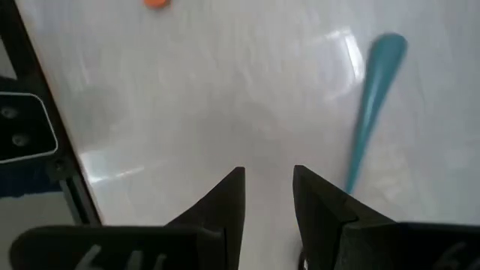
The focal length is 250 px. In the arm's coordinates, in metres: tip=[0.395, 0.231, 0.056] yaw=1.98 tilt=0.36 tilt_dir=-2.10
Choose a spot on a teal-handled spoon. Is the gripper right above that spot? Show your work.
Teal-handled spoon: pixel (371, 98)
Going straight down, the gripper lands at: (278, 160)
Error right in the picture ≈ 0.057 m
Error up in the picture ≈ 0.040 m
Picture right, in the arm's axes = (cos(yaw), sin(yaw)) = (cos(1.98), sin(1.98)) = (-0.398, 0.917)
Picture up, in the arm's axes = (-sin(yaw), cos(yaw)) = (-0.917, -0.398)
Move = error right * picture right + error up * picture up = 0.057 * (-0.398, 0.917) + 0.040 * (-0.917, -0.398) = (-0.059, 0.036) m
New position = tip + move = (0.395, 0.231) + (-0.059, 0.036) = (0.336, 0.267) m
Distance to move = sqrt((-0.059)^2 + 0.036^2) = 0.069 m
Lined up (within 0.02 m)? 0.069 >= 0.02, so no
